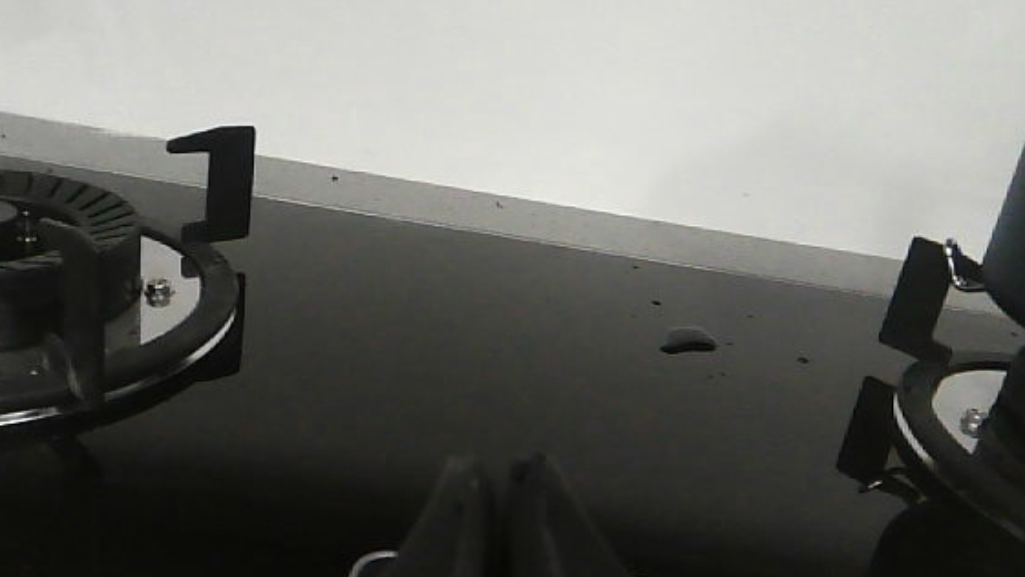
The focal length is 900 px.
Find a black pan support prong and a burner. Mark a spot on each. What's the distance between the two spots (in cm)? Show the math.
Black pan support prong: pixel (229, 146), depth ≈ 37.8 cm
Burner: pixel (66, 311), depth ≈ 26.3 cm
Gap across the image ≈ 6.4 cm
Depth gap = 37.8 − 26.3 = 11.5 cm
Straight-line distance = √(gap across the image² + depth gap²) = √(6.4² + 11.5²) = 13.2 cm
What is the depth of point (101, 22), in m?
0.544
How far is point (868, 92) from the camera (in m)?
0.547
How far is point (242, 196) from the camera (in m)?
0.393
